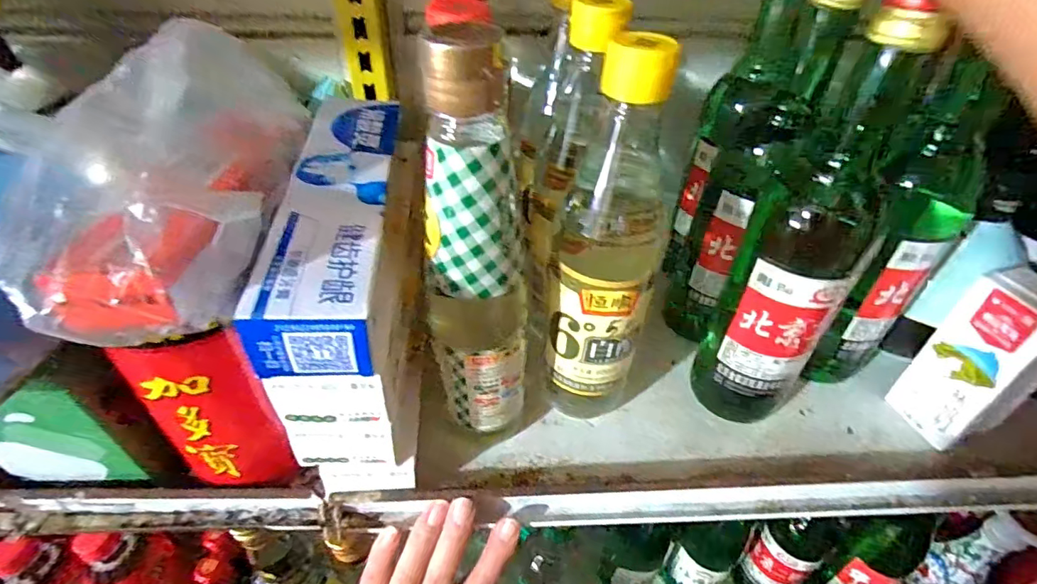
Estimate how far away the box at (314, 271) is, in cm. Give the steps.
Endpoints: (332, 98), (329, 494)
Actual size ≈ 24.6 cm
Size in the image = √((332 - 329)² + (494 - 98)²) = 396 px
Focal length ≈ 490 px
Depth = focal length × actual size / size in the image = 490 × 24.6 / 396 = 30.4 cm
